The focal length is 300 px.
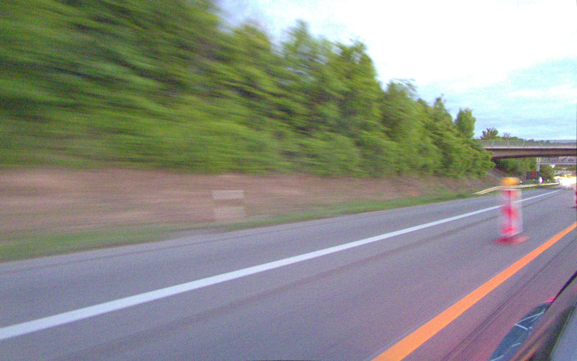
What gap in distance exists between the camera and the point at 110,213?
9354 mm

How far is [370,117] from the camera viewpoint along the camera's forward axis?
22936 millimetres

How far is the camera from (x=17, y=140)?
376 inches

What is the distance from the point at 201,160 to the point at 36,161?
583 cm

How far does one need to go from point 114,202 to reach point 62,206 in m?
1.44

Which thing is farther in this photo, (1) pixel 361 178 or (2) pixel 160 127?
(1) pixel 361 178

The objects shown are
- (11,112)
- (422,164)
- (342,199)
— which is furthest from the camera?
(422,164)

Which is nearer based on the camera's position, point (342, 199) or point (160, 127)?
point (160, 127)

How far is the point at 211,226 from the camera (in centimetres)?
886

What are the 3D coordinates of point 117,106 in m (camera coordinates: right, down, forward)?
(-6.83, -2.75, 12.16)

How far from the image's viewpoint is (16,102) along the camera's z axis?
389 inches

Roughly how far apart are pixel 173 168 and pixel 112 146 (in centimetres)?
244

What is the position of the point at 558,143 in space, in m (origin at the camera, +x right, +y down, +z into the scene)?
(48.56, -5.69, 52.84)

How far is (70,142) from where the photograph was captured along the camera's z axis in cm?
1084

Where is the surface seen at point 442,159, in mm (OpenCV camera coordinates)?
(19075, -2019, 36002)

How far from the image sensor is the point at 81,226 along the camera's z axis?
8305 millimetres

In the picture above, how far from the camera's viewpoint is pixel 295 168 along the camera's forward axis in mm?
18535

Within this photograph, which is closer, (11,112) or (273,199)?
(11,112)

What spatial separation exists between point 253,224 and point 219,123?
688 centimetres

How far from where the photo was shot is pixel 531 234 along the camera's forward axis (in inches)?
311

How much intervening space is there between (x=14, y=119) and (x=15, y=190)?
115 inches

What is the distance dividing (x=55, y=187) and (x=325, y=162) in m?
13.9

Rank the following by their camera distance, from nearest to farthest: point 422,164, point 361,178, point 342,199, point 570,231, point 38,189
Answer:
1. point 570,231
2. point 38,189
3. point 342,199
4. point 361,178
5. point 422,164
